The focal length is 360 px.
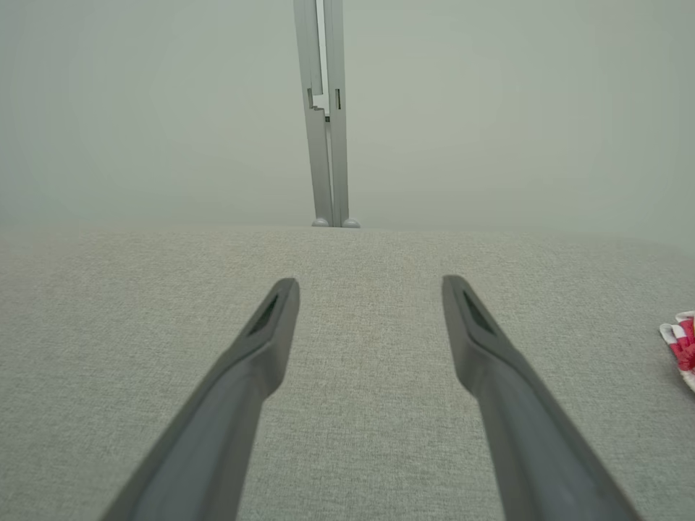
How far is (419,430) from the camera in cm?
22.3

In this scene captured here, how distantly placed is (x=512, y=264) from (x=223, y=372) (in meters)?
0.370

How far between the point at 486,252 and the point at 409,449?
0.262 meters

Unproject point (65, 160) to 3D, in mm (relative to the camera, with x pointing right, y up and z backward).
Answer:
(-637, 227, -800)

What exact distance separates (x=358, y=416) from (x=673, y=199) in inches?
31.14

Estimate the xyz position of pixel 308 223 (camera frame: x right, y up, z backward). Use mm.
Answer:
(-88, 84, -801)

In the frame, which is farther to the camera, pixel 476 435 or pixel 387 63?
pixel 387 63

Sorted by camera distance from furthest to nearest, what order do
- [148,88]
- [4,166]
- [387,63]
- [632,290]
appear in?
[4,166], [148,88], [387,63], [632,290]

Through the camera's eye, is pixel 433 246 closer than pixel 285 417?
No

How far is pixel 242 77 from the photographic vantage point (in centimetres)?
65.7

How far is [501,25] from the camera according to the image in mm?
559

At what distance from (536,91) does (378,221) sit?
14.74 inches

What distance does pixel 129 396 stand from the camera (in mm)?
250

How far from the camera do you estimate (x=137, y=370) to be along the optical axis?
0.268 metres

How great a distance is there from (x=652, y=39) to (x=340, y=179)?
57.5 cm

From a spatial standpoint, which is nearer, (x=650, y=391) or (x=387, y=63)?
(x=650, y=391)

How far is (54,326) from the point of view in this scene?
312 millimetres

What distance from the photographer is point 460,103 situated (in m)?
0.630

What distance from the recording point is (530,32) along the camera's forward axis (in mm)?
557

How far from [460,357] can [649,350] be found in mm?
286

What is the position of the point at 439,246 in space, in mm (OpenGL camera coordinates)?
(110, 17, -423)

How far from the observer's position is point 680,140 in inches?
23.76

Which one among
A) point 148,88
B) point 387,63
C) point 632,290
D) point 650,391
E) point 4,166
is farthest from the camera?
point 4,166
